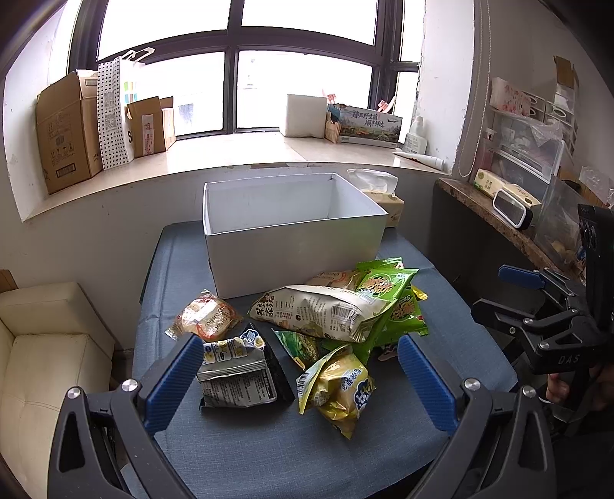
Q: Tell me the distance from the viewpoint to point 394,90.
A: Approx. 86.9 centimeters
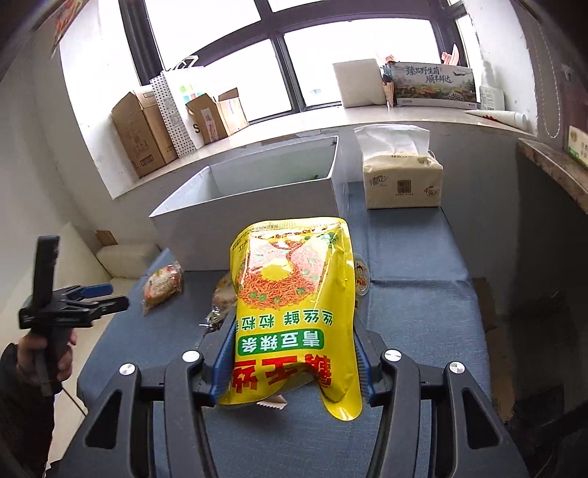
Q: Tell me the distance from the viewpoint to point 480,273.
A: Approx. 51.6 centimeters
